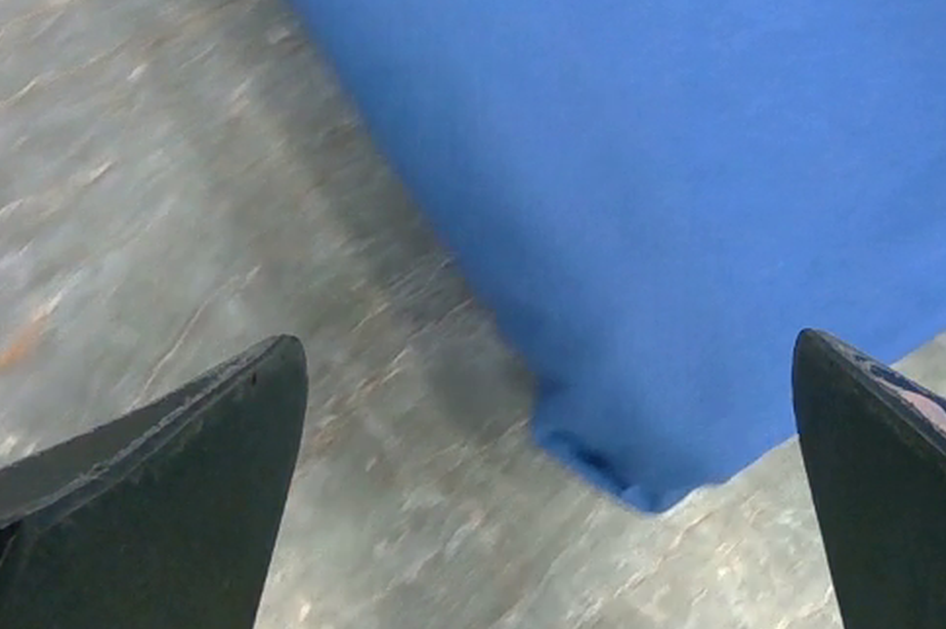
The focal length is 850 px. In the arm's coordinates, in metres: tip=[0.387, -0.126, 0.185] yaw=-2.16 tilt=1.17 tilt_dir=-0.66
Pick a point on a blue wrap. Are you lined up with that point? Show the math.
Blue wrap: pixel (776, 40)
Going straight down, the gripper lands at: (474, 426)
Gap right in the picture ≈ 0.096 m
Gap up in the picture ≈ 0.127 m
Picture right, in the arm's axes = (cos(yaw), sin(yaw)) = (cos(-2.16), sin(-2.16)) = (-0.556, -0.831)
Picture up, in the arm's axes = (-sin(yaw), cos(yaw)) = (0.831, -0.556)
Move = gap right * picture right + gap up * picture up = 0.096 * (-0.556, -0.831) + 0.127 * (0.831, -0.556) = (0.052, -0.150) m
Goal = tip + move = (0.387, -0.126) + (0.052, -0.150) = (0.439, -0.276) m
Distance to move = sqrt(0.052^2 + (-0.150)^2) = 0.159 m
Lined up (within 0.02 m)? 0.159 >= 0.02, so no
